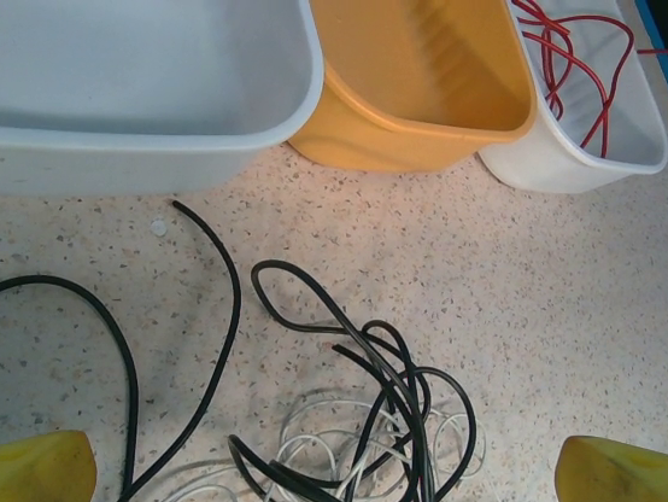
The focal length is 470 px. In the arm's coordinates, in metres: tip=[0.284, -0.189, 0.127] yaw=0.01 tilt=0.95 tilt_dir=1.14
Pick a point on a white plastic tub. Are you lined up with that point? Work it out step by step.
White plastic tub: at (69, 97)
Going straight down, the gripper lands at: (176, 460)
Error right in the image ≈ -0.066 m
Error up in the image ≈ 0.148 m
Image right, in the arm's axes = (cos(yaw), sin(yaw)) = (cos(0.01), sin(0.01)) = (1.000, 0.010)
Image up, in the arm's axes = (-sin(yaw), cos(yaw)) = (-0.010, 1.000)
Move = error right × image right + error up × image up = -0.066 × (1.000, 0.010) + 0.148 × (-0.010, 1.000) = (-0.067, 0.147) m
New position = tip + move = (0.284, -0.189) + (-0.067, 0.147) = (0.217, -0.042) m
Distance to move = √((-0.067)² + 0.147²) = 0.162 m
Lined up (within 0.02 m)? 0.162 ≥ 0.02, so no
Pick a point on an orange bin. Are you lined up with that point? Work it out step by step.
Orange bin: at (428, 77)
Going straight down, the gripper lands at: (176, 460)
Error right in the image ≈ 0.143 m
Error up in the image ≈ 0.255 m
Image right, in the arm's axes = (cos(yaw), sin(yaw)) = (cos(0.01), sin(0.01)) = (1.000, 0.010)
Image up, in the arm's axes = (-sin(yaw), cos(yaw)) = (-0.010, 1.000)
Move = error right × image right + error up × image up = 0.143 × (1.000, 0.010) + 0.255 × (-0.010, 1.000) = (0.140, 0.256) m
New position = tip + move = (0.284, -0.189) + (0.140, 0.256) = (0.424, 0.067) m
Distance to move = √(0.140² + 0.256²) = 0.292 m
Lined up (within 0.02 m)? 0.292 ≥ 0.02, so no
